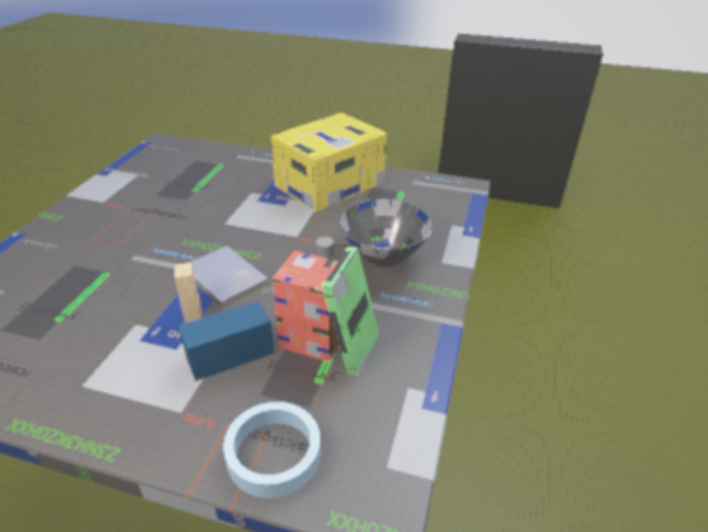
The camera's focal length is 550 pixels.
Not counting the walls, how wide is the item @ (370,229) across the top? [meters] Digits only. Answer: 0.129
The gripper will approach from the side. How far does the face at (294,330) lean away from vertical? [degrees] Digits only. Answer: 0
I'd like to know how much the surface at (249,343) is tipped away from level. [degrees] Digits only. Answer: 90
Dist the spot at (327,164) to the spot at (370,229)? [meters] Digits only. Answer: 0.137
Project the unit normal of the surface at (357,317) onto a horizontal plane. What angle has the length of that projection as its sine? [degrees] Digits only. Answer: 76
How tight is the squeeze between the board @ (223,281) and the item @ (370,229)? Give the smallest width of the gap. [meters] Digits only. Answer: 0.123
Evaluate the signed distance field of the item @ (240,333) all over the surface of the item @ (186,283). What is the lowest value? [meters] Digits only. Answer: 0.052
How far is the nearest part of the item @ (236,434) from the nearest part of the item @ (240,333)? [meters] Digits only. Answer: 0.083
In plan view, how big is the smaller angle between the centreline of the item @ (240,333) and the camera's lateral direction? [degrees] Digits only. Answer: 28
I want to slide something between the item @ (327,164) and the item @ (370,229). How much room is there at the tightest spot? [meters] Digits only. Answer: 0.100
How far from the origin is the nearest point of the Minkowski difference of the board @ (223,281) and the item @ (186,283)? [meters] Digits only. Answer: 0.023
